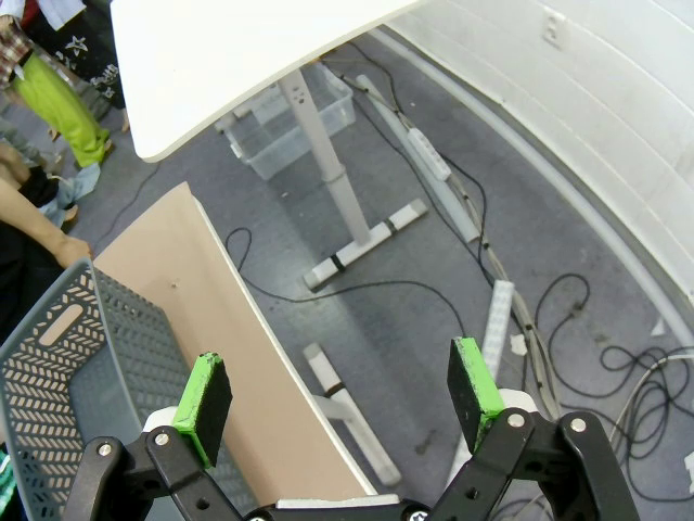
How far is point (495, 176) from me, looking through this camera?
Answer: 1.382 meters
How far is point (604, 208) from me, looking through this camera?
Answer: 1.163 meters
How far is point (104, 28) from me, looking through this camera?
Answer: 1.479 meters
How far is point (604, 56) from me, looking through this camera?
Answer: 0.766 meters
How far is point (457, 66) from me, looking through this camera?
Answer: 1.500 meters
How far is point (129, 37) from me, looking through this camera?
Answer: 0.797 meters
